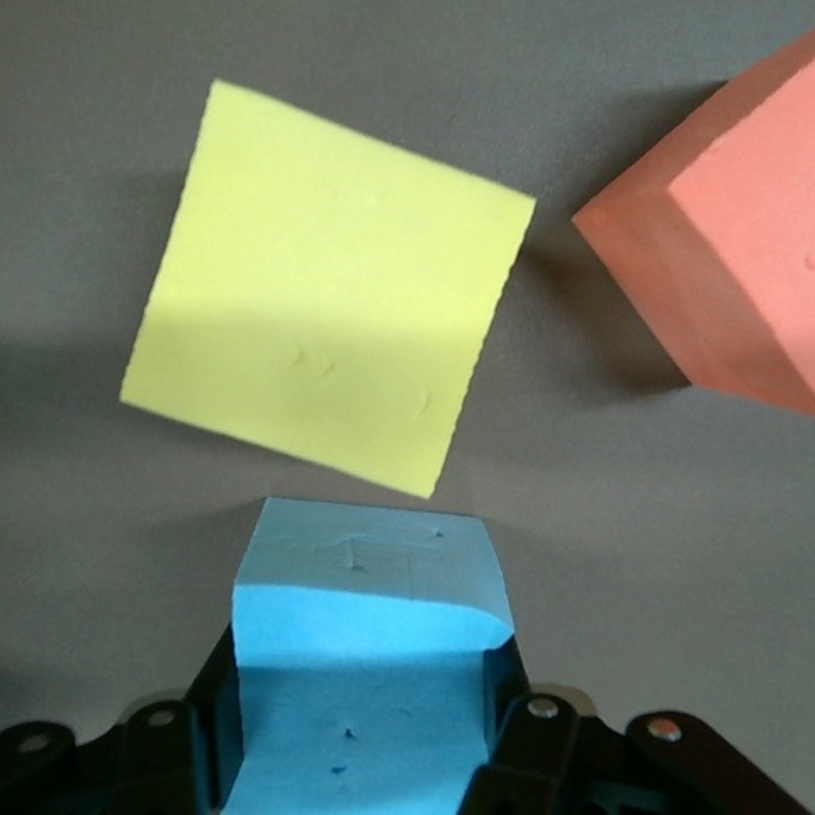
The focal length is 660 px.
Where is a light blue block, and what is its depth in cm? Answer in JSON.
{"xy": [370, 610], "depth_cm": 12.7}
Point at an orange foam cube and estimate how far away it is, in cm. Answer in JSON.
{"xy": [775, 238], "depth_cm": 12.7}
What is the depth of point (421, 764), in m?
0.135
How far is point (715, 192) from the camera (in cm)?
12.5
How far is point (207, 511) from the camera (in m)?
0.182
